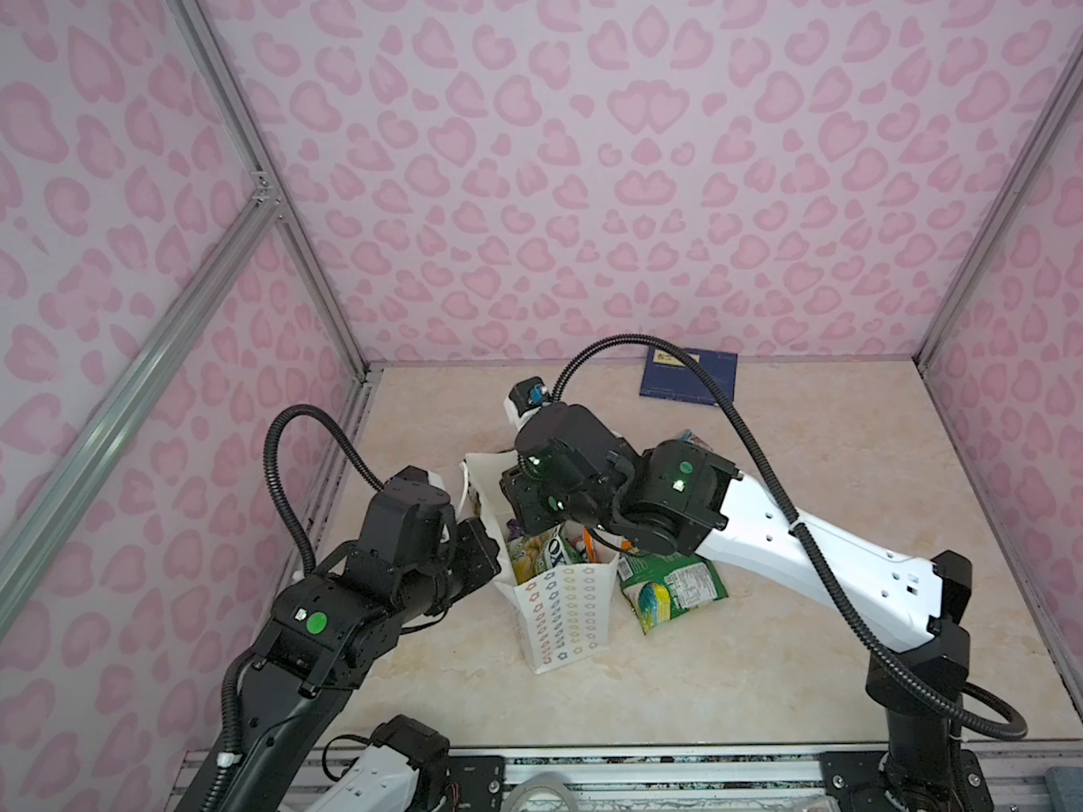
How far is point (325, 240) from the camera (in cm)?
103.7
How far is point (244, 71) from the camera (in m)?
0.835
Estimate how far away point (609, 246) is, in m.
1.058
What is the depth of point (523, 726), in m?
0.798
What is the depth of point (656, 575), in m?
0.900
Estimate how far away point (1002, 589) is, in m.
0.929
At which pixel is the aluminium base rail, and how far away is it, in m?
(723, 801), 0.743 m
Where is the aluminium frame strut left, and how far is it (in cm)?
(257, 205), 90.2 cm
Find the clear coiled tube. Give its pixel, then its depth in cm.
(556, 783), 70.8 cm
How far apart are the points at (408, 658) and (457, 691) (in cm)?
8.8
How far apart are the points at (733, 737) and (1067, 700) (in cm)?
47.3
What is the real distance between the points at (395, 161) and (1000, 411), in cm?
111.7
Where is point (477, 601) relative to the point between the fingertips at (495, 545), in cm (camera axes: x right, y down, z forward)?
-0.5, 4.4, -6.8
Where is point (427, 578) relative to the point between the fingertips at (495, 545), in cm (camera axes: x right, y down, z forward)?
-3.0, -0.7, -16.5
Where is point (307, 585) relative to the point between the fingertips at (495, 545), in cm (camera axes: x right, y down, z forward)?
-9.8, -2.4, -24.3
